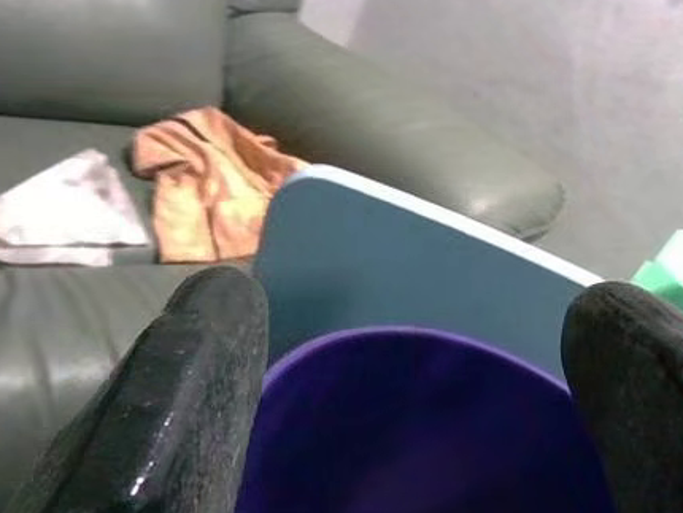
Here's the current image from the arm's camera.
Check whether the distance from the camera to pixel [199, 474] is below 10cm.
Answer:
Yes
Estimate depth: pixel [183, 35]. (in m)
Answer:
0.891m
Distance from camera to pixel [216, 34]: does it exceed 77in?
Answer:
No
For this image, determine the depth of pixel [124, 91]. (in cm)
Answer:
85.0cm
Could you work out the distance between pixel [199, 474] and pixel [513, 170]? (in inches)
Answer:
32.3in
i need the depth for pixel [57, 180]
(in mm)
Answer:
665mm
